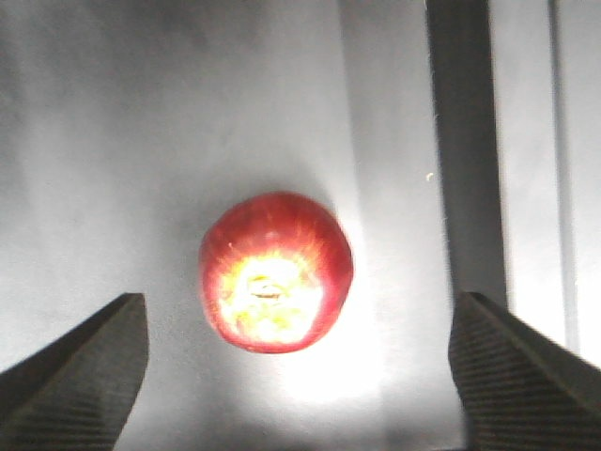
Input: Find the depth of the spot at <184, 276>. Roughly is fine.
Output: 10 in.
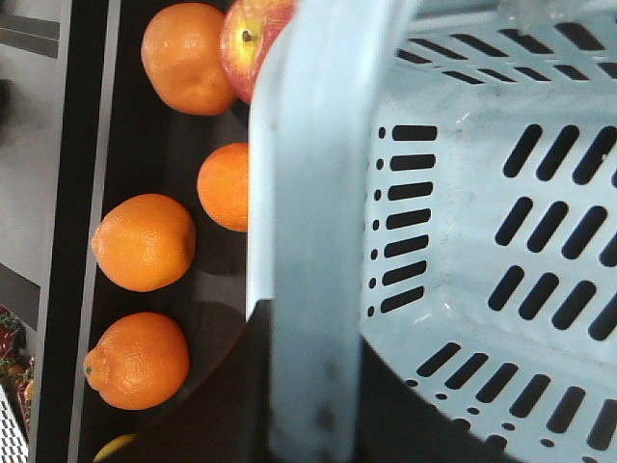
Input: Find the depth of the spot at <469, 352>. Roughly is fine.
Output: 11 in.
